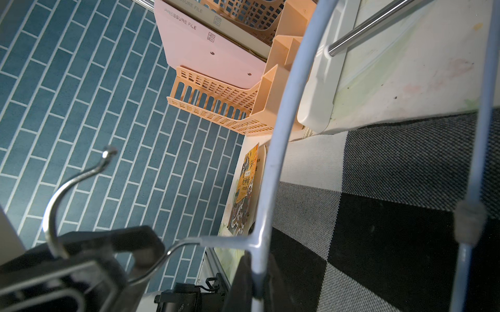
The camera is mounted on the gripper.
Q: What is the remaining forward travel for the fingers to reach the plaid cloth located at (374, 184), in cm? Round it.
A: around 8 cm
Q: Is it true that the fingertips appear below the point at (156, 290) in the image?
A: no
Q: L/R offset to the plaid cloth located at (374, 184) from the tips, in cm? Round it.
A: 12 cm to the right
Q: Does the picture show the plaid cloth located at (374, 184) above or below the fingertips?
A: above
